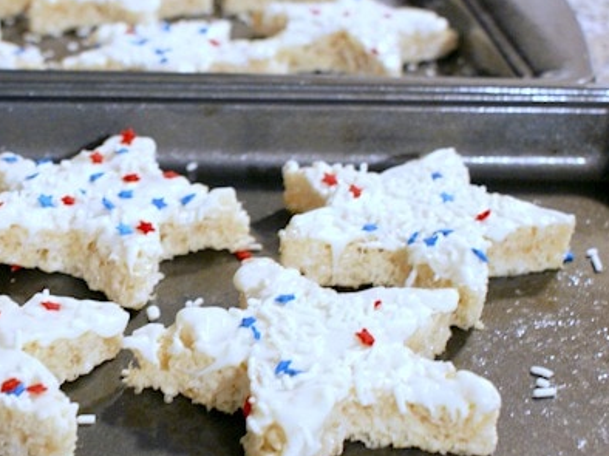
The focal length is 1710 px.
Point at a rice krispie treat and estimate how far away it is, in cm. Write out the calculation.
Location: (320, 371)
Edge pixels: (125, 343), (500, 399)
Apparent size = √((500 − 125)² + (399 − 343)²) = 379 px
Physical size ≈ 8.2 cm
Depth = focal length × physical size ÷ apparent size = 1710 × 8.2 ÷ 379 = 37.0 cm
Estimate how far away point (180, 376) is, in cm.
38.0
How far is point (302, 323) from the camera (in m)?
0.381
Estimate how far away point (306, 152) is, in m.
0.459
